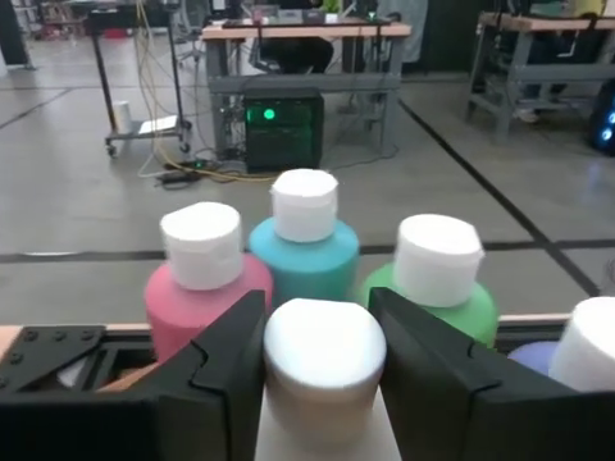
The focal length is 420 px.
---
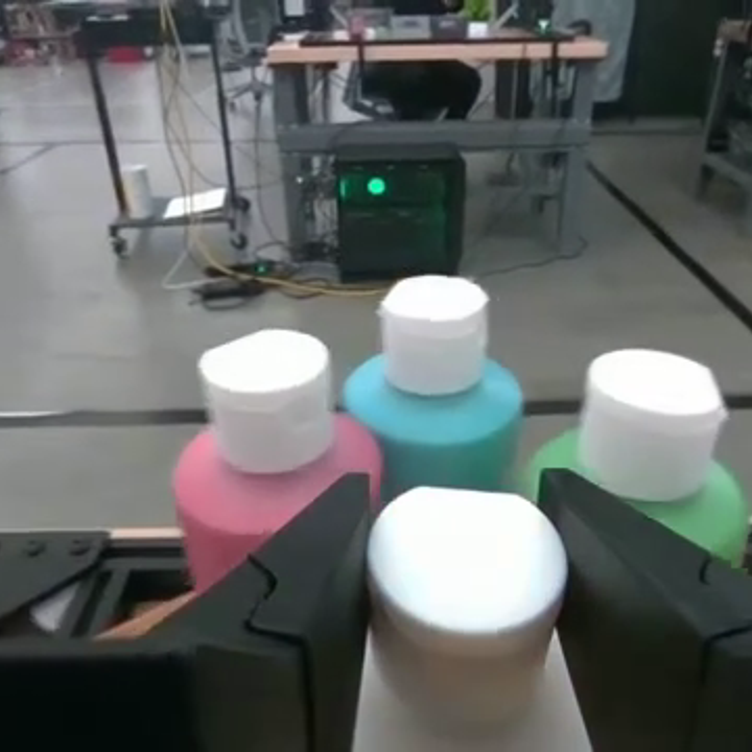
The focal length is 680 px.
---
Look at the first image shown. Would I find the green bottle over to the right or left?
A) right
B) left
A) right
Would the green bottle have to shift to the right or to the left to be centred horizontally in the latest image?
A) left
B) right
A) left
